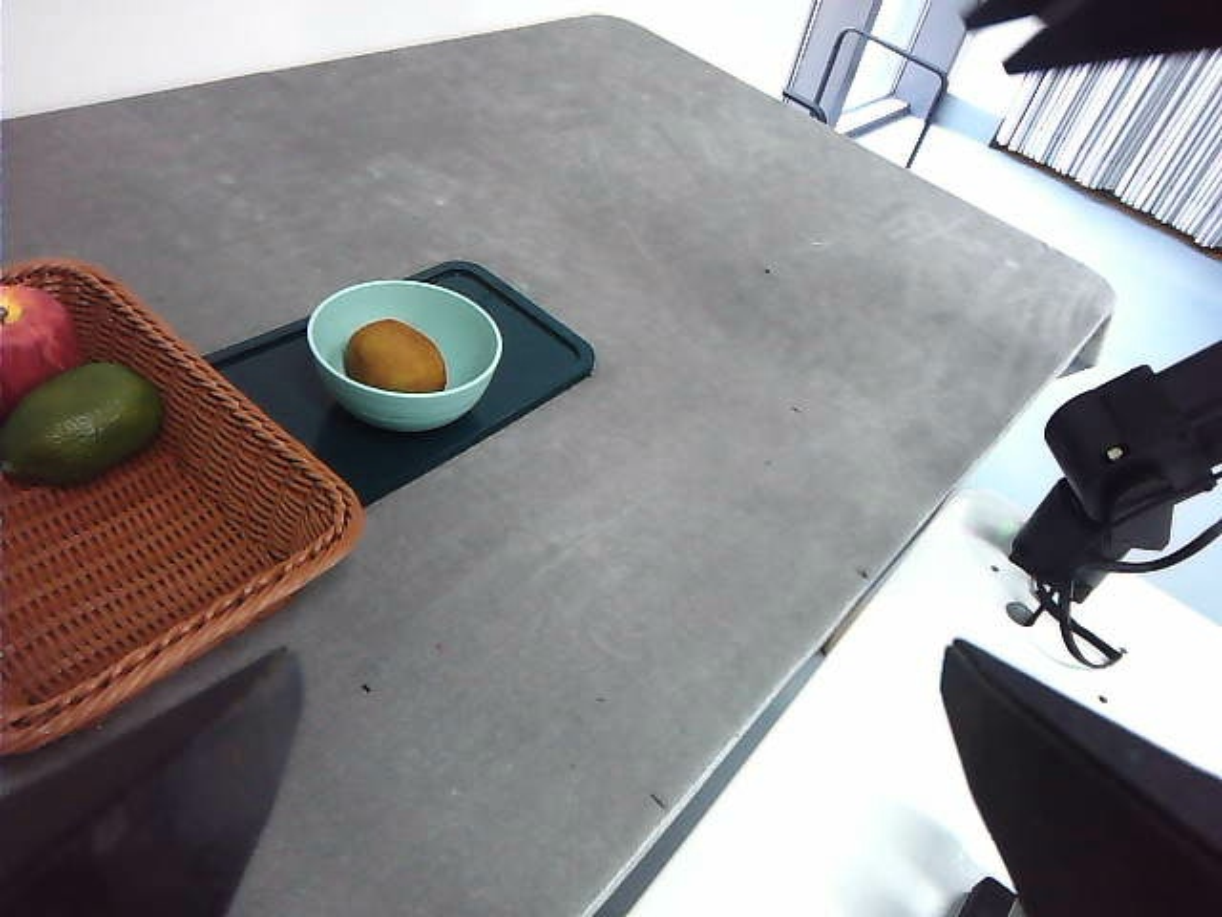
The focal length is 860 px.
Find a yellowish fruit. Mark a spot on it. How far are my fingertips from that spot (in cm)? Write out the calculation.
Where the fingertips would meet: at (632, 668), depth ~ 12.3 cm
Yellowish fruit: at (396, 356), depth ~ 55.3 cm
Ahead = object depth - fingertip depth = 55.3 - 12.3 = 43.0 cm
Right of the fingertips ~ -14.8 cm
Down from the fingertips ~ -9.6 cm
Straight-line distance = sqrt(ahead**2 + right**2 + down**2) = sqrt(43.0**2 + (-14.8)**2 + (-9.6)**2) = 46.5 cm
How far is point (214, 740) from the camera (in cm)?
10.0
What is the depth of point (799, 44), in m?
1.693
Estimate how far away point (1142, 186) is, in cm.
299.6
